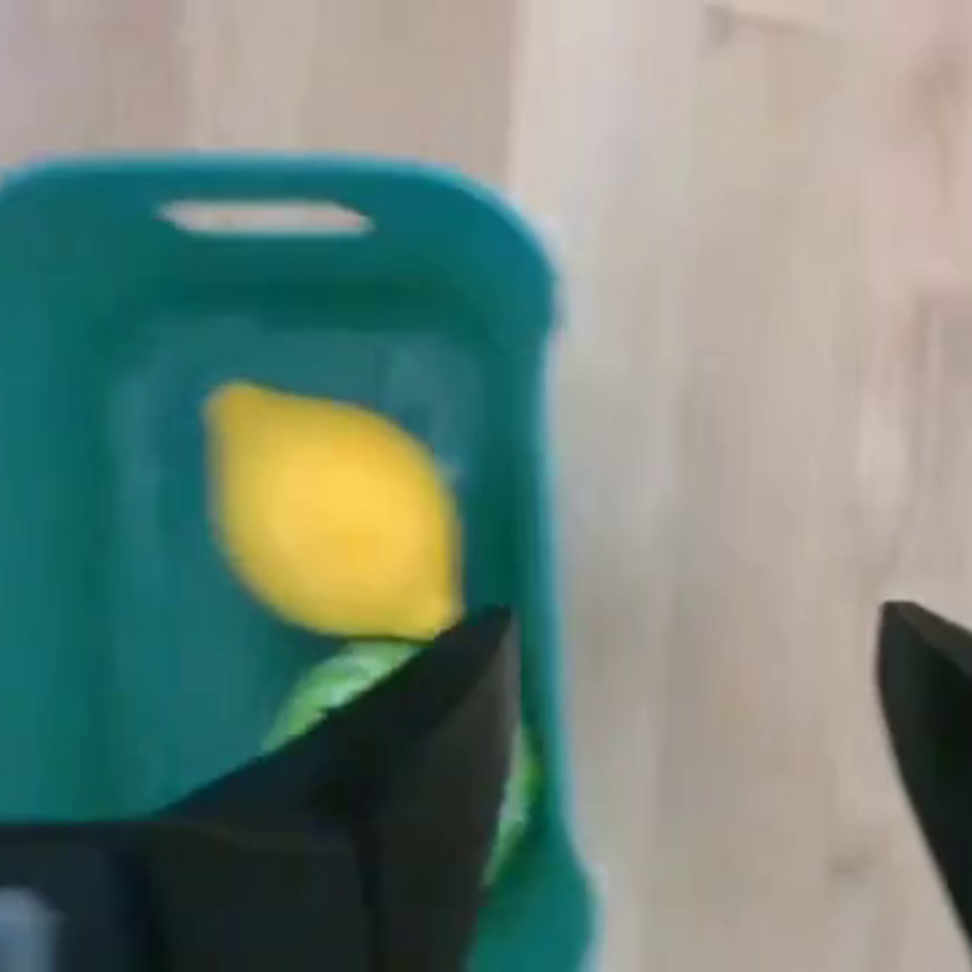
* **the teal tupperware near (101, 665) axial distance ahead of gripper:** 6.7cm.
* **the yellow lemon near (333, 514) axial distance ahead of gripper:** 5.5cm.
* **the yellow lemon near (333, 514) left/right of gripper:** Left.
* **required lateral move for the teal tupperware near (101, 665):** Left.
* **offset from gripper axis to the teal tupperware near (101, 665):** Left: 12.1cm / down: 4.6cm.
